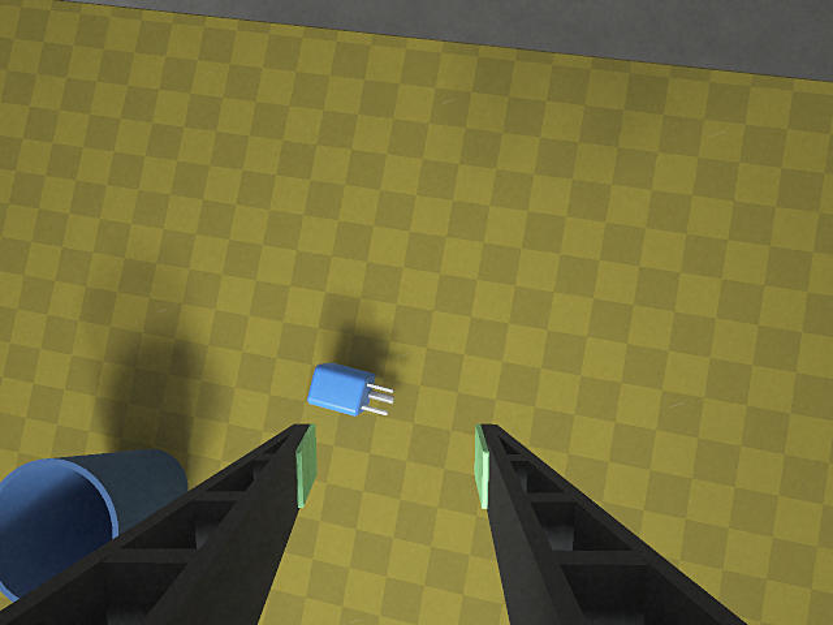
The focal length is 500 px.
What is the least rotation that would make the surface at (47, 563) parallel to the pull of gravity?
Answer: 8 deg.
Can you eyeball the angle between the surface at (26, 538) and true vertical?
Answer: 9 deg.
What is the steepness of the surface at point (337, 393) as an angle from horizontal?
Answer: 0 deg.
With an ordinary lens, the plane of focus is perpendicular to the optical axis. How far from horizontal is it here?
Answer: 7 deg.
